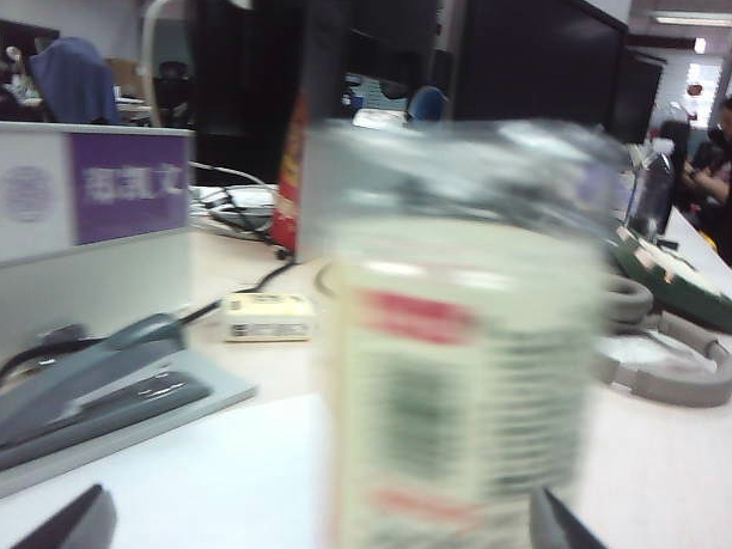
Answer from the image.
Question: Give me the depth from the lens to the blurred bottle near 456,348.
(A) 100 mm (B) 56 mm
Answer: (A) 100 mm

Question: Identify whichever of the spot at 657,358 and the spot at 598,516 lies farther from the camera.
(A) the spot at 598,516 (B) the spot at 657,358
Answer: (B) the spot at 657,358

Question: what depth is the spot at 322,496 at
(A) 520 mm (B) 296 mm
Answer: (B) 296 mm

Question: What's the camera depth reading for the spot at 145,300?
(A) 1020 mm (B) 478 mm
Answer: (B) 478 mm

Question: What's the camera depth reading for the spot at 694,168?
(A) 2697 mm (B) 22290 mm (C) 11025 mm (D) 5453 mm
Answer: (A) 2697 mm

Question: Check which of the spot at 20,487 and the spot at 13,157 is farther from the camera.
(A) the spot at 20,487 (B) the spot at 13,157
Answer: (B) the spot at 13,157

